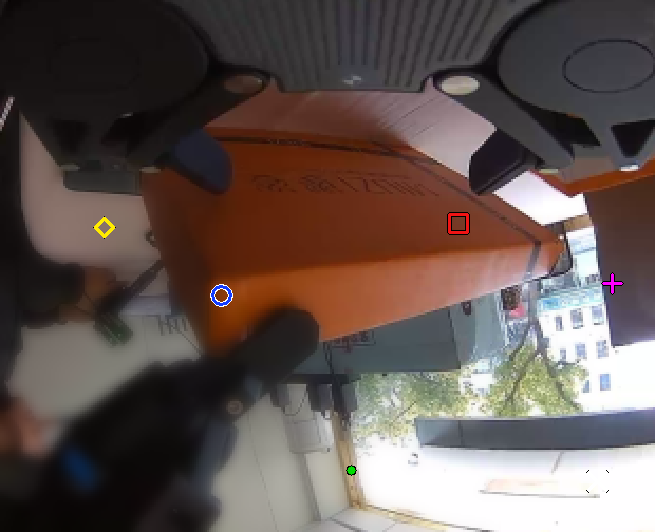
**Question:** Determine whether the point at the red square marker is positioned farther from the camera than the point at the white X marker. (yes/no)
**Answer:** no

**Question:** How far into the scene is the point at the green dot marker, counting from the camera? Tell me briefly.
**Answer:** It's about 3087 millimetres away.

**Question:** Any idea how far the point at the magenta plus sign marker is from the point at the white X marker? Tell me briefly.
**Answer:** It's about 3251 millimetres.

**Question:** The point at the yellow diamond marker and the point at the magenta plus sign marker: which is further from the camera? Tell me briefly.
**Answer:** The point at the yellow diamond marker.

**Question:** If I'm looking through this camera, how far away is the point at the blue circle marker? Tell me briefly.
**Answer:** I'd estimate 116 millimetres.

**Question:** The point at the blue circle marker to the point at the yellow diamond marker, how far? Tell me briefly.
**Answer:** Around 451 millimetres.

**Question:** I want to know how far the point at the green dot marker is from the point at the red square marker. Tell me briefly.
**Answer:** About 3474 millimetres apart.

